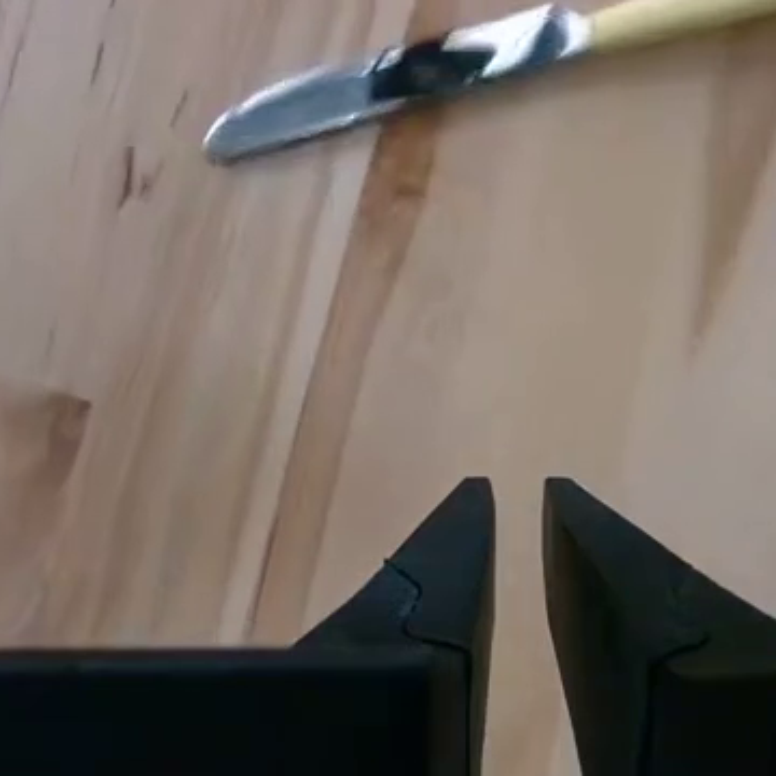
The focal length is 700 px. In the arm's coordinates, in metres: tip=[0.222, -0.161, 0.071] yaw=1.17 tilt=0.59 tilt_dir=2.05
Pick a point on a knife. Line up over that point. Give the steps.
Knife: pixel (330, 98)
Going straight down, the gripper lands at: (392, 498)
Gap right in the picture ~ -0.019 m
Gap up in the picture ~ 0.096 m
Picture right, in the arm's axes = (cos(yaw), sin(yaw)) = (cos(1.17), sin(1.17)) = (0.390, 0.921)
Picture up, in the arm's axes = (-sin(yaw), cos(yaw)) = (-0.921, 0.390)
Move = gap right * picture right + gap up * picture up = -0.019 * (0.390, 0.921) + 0.096 * (-0.921, 0.390) = (-0.096, 0.020) m
Goal = tip + move = (0.222, -0.161) + (-0.096, 0.020) = (0.126, -0.141) m
Length of the move = sqrt((-0.096)**2 + 0.020**2) = 0.098 m
Lined up before the move (within 0.02 m)? 0.098 >= 0.02, so no
